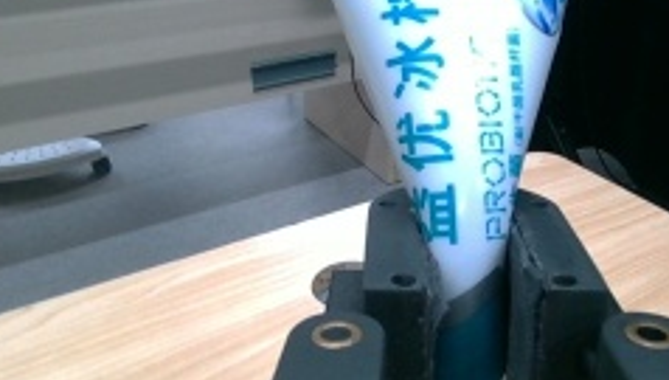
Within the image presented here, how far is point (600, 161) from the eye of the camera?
1.454 metres

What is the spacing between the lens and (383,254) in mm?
85

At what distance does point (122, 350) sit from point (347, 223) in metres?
0.176

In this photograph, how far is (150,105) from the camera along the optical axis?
4.564 ft

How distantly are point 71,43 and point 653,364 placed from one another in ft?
4.488

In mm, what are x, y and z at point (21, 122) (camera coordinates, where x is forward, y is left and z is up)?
(1296, 625, 135)

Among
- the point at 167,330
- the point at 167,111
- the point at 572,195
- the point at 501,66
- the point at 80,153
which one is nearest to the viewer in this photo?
the point at 501,66

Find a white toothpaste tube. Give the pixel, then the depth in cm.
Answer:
(448,80), 8.5 cm

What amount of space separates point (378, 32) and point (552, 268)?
1.59 inches

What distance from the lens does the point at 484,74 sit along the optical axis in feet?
0.277

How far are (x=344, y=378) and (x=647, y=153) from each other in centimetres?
143.0

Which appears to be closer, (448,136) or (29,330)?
(448,136)

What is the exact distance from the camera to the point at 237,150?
202.6cm

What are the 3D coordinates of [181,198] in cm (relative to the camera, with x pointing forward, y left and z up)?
(177.3, 42.6, -2.5)

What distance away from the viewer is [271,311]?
37.3 centimetres

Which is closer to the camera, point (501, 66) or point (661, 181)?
point (501, 66)

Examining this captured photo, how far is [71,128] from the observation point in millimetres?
1342

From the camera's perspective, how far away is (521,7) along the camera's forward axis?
0.083m
